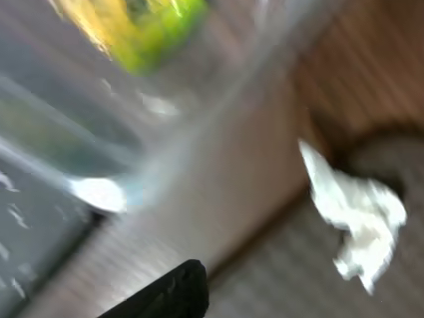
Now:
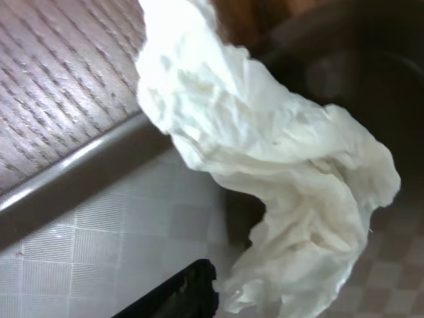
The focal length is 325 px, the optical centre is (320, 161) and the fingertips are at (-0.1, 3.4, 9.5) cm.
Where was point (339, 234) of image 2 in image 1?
[381, 237]
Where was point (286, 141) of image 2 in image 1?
[355, 204]
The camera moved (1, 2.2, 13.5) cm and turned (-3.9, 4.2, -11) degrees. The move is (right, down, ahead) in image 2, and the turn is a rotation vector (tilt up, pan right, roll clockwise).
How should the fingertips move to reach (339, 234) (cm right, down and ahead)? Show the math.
Same point in image 1: (381, 237)
Lens distortion: small, but the point shifts too little to triangulate reliably
Estimated depth ≈ 8.8 cm
Right of the camera = (x − centre x) × depth ÷ focal length = (339 − 320) × 8.8 ÷ 325 = 0.5 cm
Down from the camera = (y − centre y) × depth ÷ focal length = (234 − 161) × 8.8 ÷ 325 = 2.0 cm
From the fingertips = (right, down, depth) − fingertips = (0.5, 2.0, 8.8) − (-0.1, 3.4, 9.5) = (0.6, -1.4, -0.7) cm
Between the fingers? maybe
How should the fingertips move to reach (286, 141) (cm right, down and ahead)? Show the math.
Same point in image 1: (355, 204)
Lens distortion: small
Corrected for the turn = (355, 204) rotated by (3.9, -4.2, 11) degrees = (324, 185)
Disparity in y = 185 − 141 = 44 px
Pixels from centre = 185 − 161 = 24 px
Depth = (focal length × move down − pixels from centre × move ahead) ÷ disparity = (325 × 2.2 − 24 × 13.5) ÷ 44 = (715 − 324) ÷ 44 = 391 ÷ 44 = 8.9 cm
Right of the camera = (x − centre x) × depth ÷ focal length = (286 − 320) × 8.9 ÷ 325 = -0.9 cm
Down from the camera = (y − centre y) × depth ÷ focal length = (141 − 161) × 8.9 ÷ 325 = -0.5 cm
From the fingertips = (right, down, depth) − fingertips = (-0.9, -0.5, 8.9) − (-0.1, 3.4, 9.5) = (-0.8, -3.9, -0.6) cm
Between the fingers? no
